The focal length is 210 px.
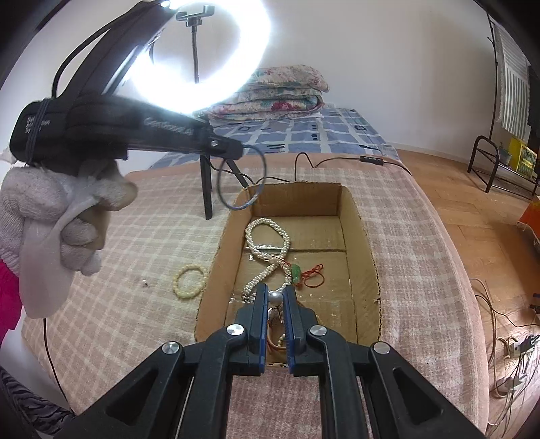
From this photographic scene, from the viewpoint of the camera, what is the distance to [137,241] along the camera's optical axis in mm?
372

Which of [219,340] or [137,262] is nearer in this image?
[219,340]

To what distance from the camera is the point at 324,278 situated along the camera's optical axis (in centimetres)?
26.4

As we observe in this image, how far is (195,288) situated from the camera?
11.01 inches

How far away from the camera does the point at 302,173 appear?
0.487 metres

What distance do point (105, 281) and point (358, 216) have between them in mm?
453

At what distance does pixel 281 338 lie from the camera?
0.203 m

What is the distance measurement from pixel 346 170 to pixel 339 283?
1.098 ft

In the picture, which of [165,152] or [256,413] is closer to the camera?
[256,413]

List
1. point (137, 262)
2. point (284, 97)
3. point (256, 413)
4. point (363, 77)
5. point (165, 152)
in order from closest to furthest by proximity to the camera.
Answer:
point (256, 413)
point (137, 262)
point (165, 152)
point (284, 97)
point (363, 77)

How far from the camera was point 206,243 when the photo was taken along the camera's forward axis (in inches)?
13.57

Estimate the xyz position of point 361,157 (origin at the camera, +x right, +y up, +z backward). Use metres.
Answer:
(0.253, 0.218, -0.514)

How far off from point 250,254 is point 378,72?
1.644 m

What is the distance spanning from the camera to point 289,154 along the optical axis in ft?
1.894

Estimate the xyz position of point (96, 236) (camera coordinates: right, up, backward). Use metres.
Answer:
(-0.098, -0.001, -0.086)

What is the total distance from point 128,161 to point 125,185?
2.653ft

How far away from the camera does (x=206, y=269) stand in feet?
0.992
